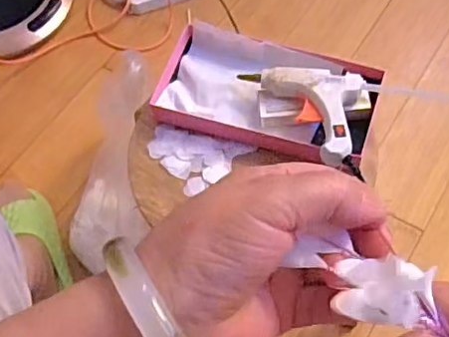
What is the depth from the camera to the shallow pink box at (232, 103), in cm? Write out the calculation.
Opposite edges: (162, 71), (371, 128)
True span across the view ~ 22.5 cm
Span in the image = sqrt((371 - 162)**2 + (128 - 71)**2) = 217 px
Focal length ~ 560 px
Depth = focal length * true span / span in the image = 560 * 22.5 / 217 = 58.1 cm
